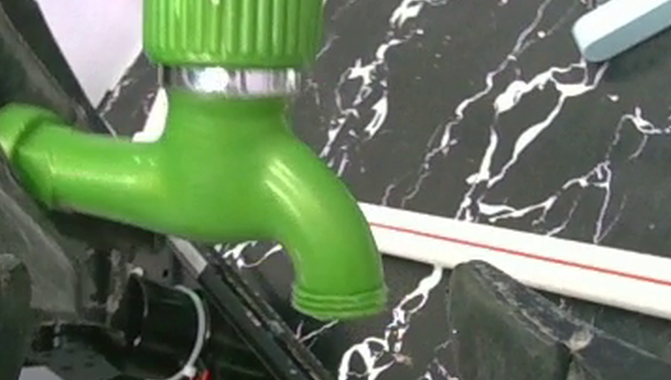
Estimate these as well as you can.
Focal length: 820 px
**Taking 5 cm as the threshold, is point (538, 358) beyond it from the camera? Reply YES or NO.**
YES.

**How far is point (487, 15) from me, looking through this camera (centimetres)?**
47.9 cm.

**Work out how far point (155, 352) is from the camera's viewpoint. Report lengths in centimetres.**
48.3 cm.

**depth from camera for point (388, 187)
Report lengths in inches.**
19.0 in.

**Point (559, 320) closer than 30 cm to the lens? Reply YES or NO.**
YES.

